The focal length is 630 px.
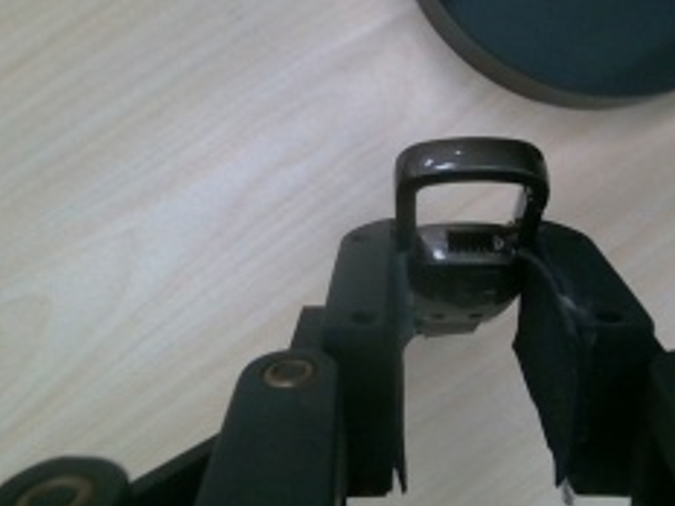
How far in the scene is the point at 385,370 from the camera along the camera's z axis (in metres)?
0.077

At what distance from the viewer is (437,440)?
0.244 metres

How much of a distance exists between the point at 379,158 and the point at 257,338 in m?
0.083

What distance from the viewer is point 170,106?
0.242 m

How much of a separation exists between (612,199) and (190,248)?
161 millimetres

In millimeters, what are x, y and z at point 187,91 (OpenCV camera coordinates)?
(-55, -60, 241)

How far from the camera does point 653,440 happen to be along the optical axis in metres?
0.070

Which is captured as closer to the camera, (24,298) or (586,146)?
(586,146)

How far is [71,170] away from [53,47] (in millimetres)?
46

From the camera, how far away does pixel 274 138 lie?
24.0cm

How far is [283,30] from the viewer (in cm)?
23.6

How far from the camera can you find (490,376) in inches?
9.45

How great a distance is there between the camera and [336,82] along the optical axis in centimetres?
23.6

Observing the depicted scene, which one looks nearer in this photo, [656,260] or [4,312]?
[656,260]

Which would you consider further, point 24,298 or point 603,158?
point 24,298

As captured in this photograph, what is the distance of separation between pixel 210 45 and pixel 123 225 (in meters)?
0.075

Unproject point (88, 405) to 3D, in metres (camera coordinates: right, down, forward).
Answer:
(-0.094, 0.058, 0.253)
